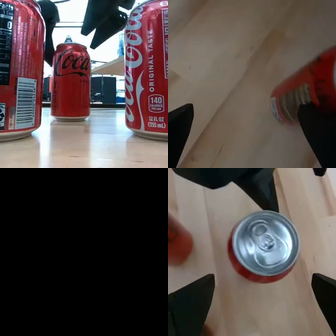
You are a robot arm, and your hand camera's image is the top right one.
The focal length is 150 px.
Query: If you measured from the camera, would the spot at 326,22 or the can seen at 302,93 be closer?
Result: The can seen at 302,93, by the look of it.
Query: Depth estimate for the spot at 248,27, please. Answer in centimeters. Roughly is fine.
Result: That's 23 centimeters.
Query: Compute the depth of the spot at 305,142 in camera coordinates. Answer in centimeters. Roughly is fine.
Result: About 20 centimeters.
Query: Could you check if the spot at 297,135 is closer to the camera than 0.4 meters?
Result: yes
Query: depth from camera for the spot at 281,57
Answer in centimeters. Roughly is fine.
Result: Roughly 23 centimeters from the viewpoint.
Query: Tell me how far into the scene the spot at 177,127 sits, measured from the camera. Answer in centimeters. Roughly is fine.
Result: Approximately 8 centimeters.
